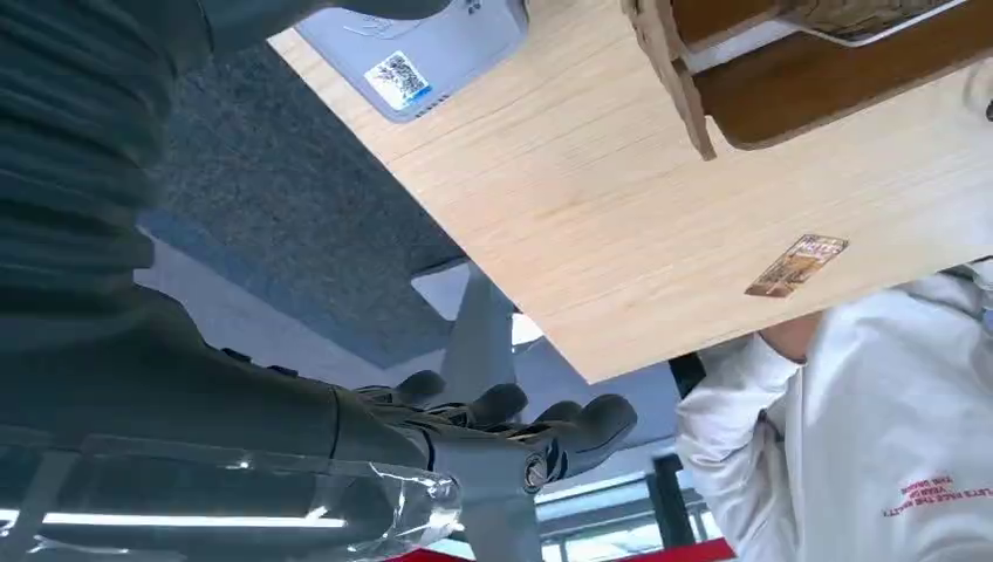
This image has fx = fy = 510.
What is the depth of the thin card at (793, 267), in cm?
46.5
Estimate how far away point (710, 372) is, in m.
0.82
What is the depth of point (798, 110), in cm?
15.4
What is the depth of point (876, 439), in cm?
74.8
